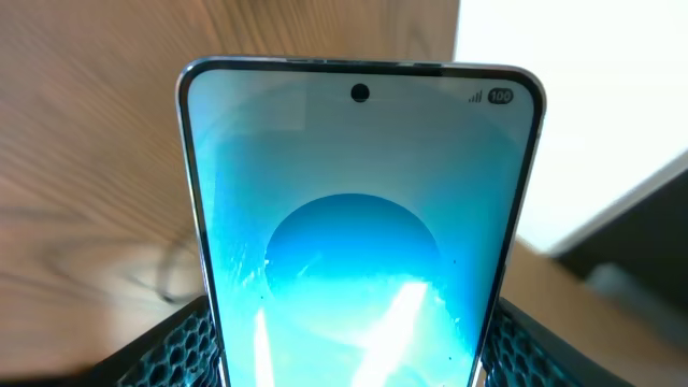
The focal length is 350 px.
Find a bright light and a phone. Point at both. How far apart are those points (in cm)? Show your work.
Bright light: pixel (390, 333), depth ≈ 8.8 cm
Phone: pixel (359, 159), depth ≈ 7.1 cm
Difference in the image plane ≈ 4.3 cm
Depth difference = 8.8 − 7.1 = 1.7 cm
Distance = √(difference in the image plane² + depth difference²) = √(4.3² + 1.7²) = 4.6 cm
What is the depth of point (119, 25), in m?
0.237
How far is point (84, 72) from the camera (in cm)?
24.0
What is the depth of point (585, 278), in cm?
91.8
